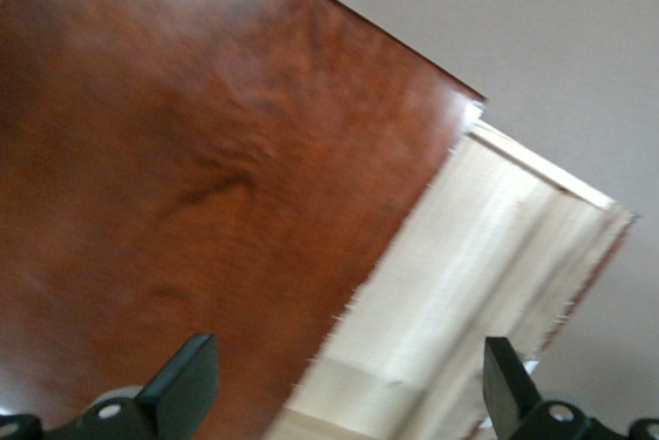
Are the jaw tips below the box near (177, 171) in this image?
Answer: Yes.
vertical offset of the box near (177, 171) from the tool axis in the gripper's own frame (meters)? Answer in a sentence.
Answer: The up/down move of the end effector in its own frame that lines it up with the box near (177, 171) is 0.062m up.
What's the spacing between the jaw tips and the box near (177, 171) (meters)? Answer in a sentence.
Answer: The straight-line distance between the gripper tips and the box near (177, 171) is 0.167m.
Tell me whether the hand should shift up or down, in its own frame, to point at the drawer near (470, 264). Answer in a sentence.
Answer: In the gripper's frame, the vertical direction toward the drawer near (470, 264) is down.
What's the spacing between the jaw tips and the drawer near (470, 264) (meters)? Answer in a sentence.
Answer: The straight-line distance between the gripper tips and the drawer near (470, 264) is 0.258m.
